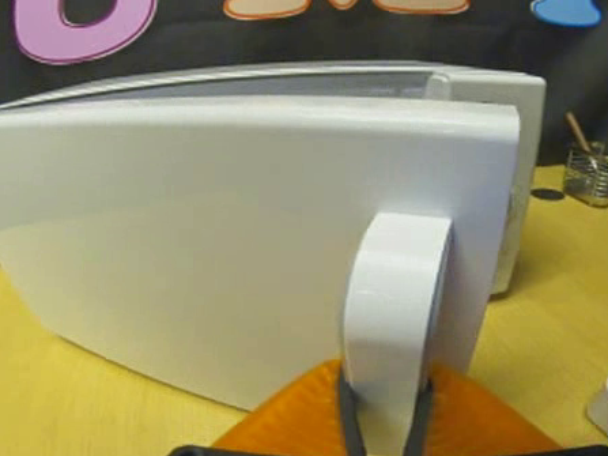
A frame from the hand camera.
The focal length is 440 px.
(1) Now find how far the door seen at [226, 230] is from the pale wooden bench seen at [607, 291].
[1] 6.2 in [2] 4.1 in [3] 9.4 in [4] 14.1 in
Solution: 4
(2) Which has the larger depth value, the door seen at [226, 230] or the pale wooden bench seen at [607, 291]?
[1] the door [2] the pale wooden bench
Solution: 2
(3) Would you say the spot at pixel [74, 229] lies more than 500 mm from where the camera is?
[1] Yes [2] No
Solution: 2
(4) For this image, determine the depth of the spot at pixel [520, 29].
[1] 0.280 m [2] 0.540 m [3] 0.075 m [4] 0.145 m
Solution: 2
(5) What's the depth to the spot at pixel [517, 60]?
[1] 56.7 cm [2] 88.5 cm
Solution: 1
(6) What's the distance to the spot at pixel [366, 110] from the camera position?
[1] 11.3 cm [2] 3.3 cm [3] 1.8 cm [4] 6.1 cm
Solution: 1
